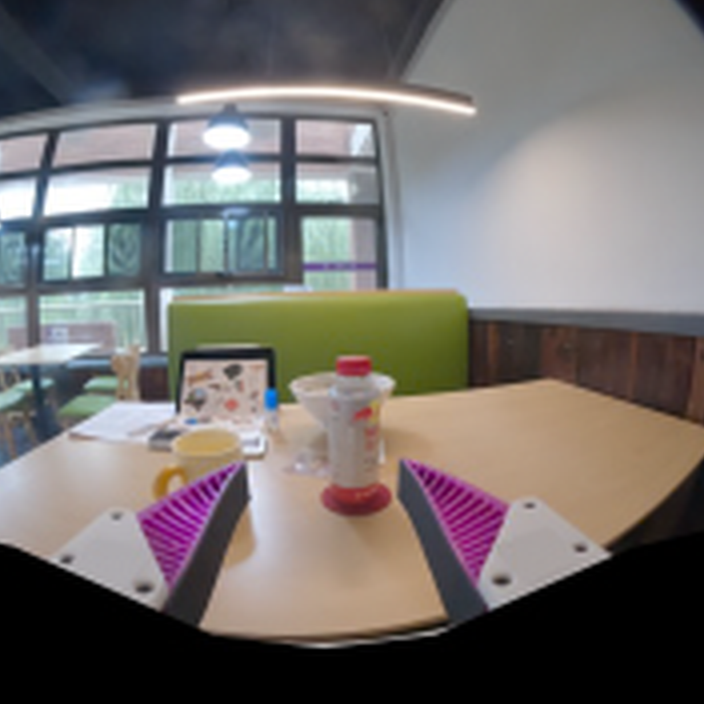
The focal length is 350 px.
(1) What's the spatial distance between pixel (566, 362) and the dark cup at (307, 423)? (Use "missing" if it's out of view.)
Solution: missing
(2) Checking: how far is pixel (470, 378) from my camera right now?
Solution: approx. 1.56 m
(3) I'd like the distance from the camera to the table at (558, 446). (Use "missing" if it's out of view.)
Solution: approx. 0.52 m
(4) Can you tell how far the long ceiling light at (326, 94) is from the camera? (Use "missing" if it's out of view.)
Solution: approx. 1.04 m
